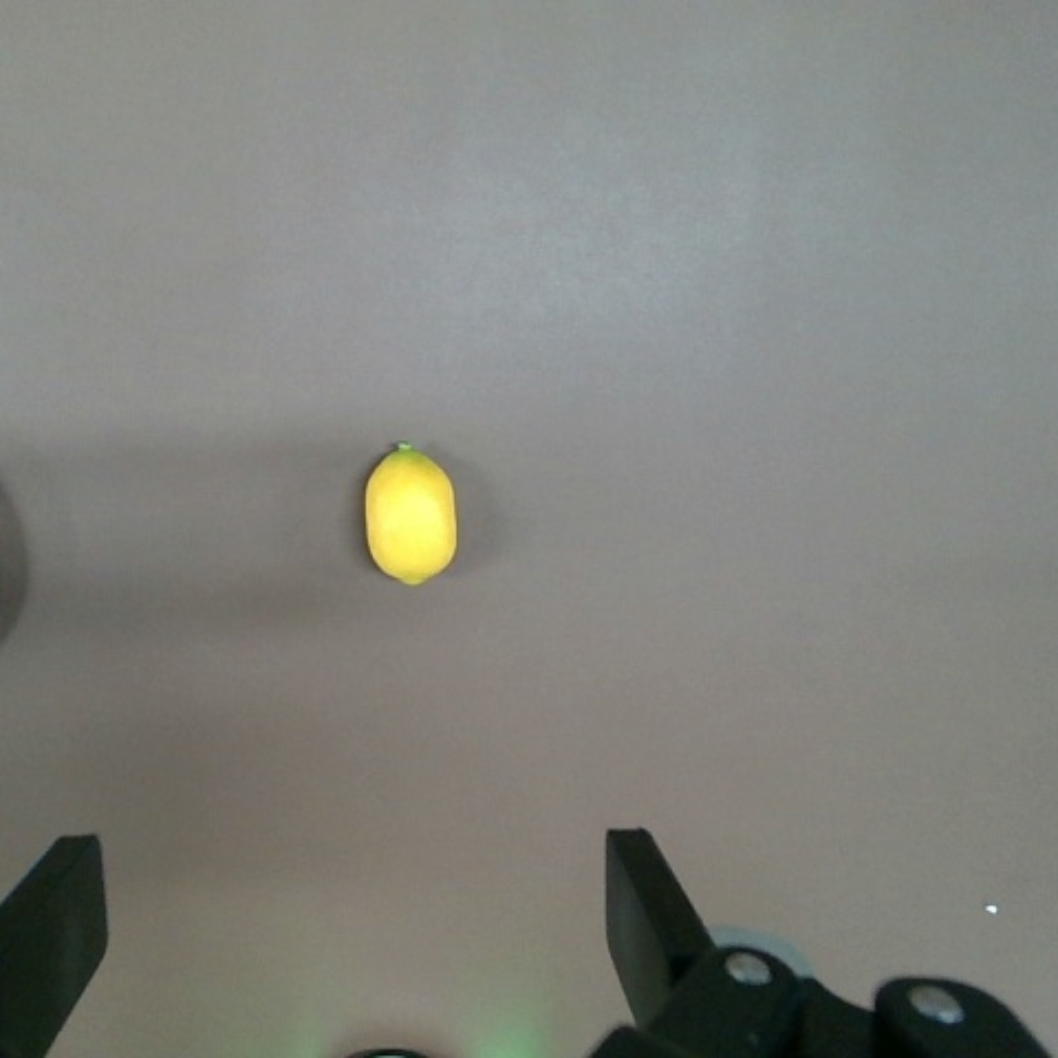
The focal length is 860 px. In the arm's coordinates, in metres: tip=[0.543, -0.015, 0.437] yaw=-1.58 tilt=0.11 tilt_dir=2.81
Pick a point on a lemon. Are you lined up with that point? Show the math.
Lemon: at (411, 505)
Going straight down, the gripper lands at: (409, 496)
Error right in the image ≈ 0.001 m
Error up in the image ≈ -0.006 m
Image right, in the arm's axes = (cos(yaw), sin(yaw)) = (cos(-1.58), sin(-1.58)) = (-0.009, -1.000)
Image up, in the arm's axes = (-sin(yaw), cos(yaw)) = (1.000, -0.009)
Move = error right * image right + error up * image up = 0.001 * (-0.009, -1.000) + (-0.006) * (1.000, -0.009) = (-0.006, -0.001) m
Goal = tip + move = (0.543, -0.015) + (-0.006, -0.001) = (0.537, -0.016) m
Distance to move = sqrt((-0.006)^2 + (-0.001)^2) = 0.006 m
Lined up (within 0.02 m)? 0.006 < 0.02, so yes
